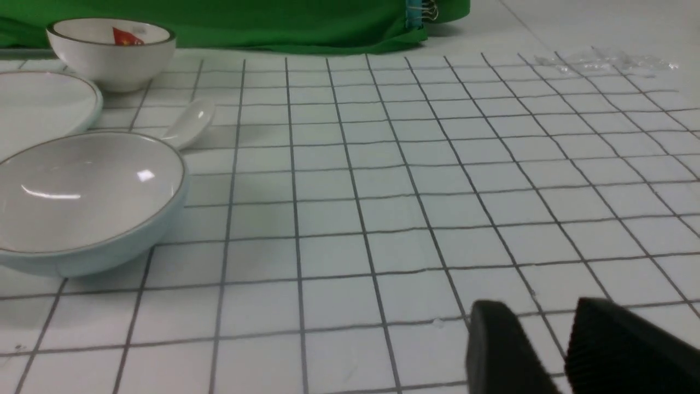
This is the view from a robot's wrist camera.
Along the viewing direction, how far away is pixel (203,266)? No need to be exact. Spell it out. Three hundred twenty-four millimetres
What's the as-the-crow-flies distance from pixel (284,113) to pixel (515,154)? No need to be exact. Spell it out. Two hundred twenty-two millimetres
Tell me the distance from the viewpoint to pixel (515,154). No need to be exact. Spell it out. Four hundred forty millimetres
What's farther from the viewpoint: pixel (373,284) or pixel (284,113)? Pixel (284,113)
